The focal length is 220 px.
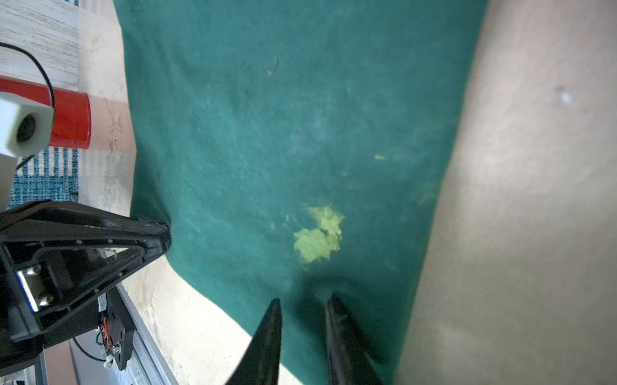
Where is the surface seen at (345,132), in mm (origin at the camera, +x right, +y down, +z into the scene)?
(15, -20, 80)

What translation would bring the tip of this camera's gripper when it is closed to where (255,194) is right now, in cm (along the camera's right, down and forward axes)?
(-2.4, -4.8, 1.5)

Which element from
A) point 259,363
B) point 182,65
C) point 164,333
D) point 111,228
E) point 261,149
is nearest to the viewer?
point 259,363

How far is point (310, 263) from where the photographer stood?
3.99 inches

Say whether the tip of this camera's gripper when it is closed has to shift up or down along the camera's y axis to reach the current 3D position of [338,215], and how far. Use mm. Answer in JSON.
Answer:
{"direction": "up", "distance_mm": 41}

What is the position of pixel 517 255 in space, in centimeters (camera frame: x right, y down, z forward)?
(6.3, 1.8, 6.4)

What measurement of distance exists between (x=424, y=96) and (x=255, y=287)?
0.116m

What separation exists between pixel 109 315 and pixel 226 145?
35.1 centimetres

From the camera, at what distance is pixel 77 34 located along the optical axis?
434mm

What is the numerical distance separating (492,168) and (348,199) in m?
0.045

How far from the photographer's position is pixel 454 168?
0.069m

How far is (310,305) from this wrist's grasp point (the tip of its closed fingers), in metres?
0.013

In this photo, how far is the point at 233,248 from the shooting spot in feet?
0.415

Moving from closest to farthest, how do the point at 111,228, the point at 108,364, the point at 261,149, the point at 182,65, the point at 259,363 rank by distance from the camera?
the point at 259,363
the point at 261,149
the point at 182,65
the point at 111,228
the point at 108,364

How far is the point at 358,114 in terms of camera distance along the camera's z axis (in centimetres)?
7.7

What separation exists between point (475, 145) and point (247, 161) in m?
0.091

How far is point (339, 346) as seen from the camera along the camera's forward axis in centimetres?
6.9

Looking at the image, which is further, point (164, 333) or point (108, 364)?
point (108, 364)

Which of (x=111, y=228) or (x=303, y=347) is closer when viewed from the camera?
(x=303, y=347)

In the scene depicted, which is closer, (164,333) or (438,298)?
(438,298)

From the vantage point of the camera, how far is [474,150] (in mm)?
66

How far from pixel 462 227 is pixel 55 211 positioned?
248mm

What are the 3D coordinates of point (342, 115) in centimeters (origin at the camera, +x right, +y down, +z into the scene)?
(1.4, -2.6, 8.0)

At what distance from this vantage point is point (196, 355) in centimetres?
18.1

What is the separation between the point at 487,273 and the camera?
68mm

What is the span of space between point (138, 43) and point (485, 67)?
221 millimetres

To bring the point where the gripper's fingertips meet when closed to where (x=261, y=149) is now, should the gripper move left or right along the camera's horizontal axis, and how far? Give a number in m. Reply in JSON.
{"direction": "left", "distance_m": 0.020}
